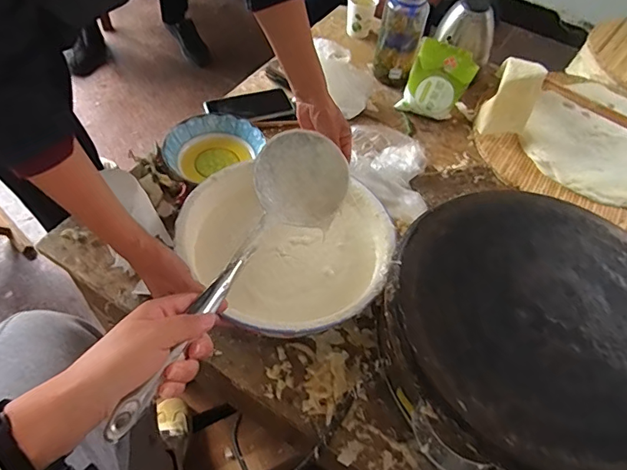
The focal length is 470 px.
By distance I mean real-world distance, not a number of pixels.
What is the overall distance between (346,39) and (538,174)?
0.55m

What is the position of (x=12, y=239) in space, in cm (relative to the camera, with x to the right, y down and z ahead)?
(-77.4, 1.1, 121.5)

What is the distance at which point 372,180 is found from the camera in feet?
2.55

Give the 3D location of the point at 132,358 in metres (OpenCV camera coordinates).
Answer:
(-0.131, 0.090, 0.343)

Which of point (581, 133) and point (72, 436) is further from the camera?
point (581, 133)

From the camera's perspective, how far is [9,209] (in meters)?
1.29

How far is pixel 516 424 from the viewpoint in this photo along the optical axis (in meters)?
0.46

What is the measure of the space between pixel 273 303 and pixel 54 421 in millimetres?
314

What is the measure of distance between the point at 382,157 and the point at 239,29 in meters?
1.49

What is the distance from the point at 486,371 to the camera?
493mm

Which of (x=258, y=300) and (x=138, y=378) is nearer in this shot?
(x=138, y=378)

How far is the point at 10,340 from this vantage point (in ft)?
1.67

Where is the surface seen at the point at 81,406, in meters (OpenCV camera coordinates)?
(-0.163, 0.121, 0.332)

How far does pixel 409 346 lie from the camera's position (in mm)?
508

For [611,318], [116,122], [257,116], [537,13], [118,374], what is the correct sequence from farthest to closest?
[537,13], [116,122], [257,116], [611,318], [118,374]

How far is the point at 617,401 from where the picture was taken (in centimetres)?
47.0

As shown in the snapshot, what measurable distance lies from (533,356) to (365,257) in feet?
0.83

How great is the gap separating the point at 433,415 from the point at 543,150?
607 millimetres

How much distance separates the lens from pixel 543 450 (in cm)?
44.3

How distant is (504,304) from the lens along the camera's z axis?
53.8 centimetres

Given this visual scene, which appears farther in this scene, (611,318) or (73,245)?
(73,245)

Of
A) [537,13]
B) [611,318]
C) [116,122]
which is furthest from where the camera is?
[537,13]

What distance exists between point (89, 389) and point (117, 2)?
0.44 m
